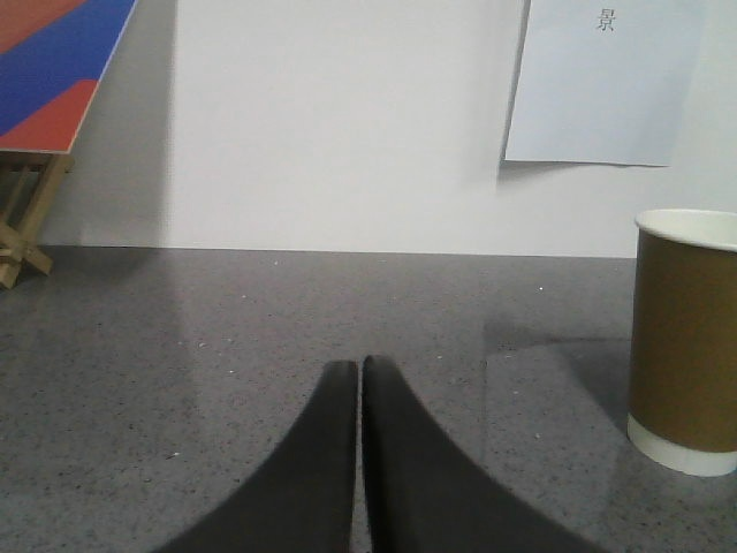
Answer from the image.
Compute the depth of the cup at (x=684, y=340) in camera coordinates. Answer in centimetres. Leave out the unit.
29.6
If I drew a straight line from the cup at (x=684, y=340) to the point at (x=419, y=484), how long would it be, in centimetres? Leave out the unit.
27.5
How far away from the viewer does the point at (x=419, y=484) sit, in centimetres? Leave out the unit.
7.3
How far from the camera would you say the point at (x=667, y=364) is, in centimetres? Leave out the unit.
30.8
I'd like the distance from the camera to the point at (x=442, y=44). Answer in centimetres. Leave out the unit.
63.4
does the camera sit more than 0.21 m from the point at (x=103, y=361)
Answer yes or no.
Yes
